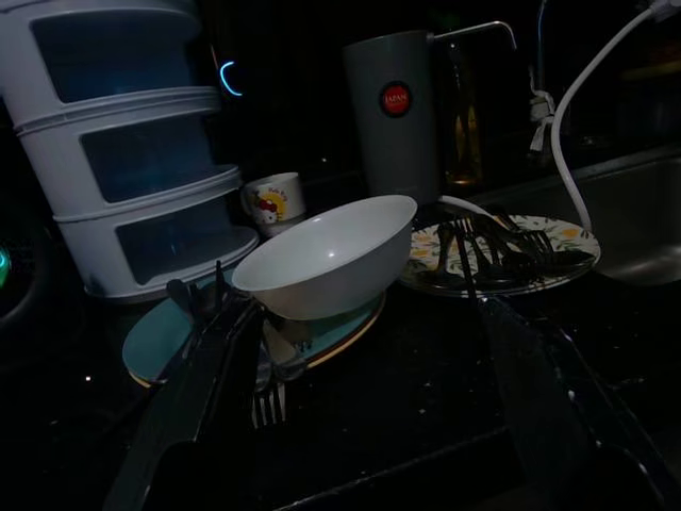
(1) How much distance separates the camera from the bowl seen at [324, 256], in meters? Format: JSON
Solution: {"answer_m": 0.404}
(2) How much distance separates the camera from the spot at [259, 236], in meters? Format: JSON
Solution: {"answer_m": 0.623}
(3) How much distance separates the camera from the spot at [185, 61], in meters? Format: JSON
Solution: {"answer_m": 0.600}
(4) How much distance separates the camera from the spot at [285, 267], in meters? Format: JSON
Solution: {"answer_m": 0.381}
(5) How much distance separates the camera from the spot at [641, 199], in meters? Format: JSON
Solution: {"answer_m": 0.726}
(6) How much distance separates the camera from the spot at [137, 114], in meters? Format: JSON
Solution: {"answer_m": 0.449}
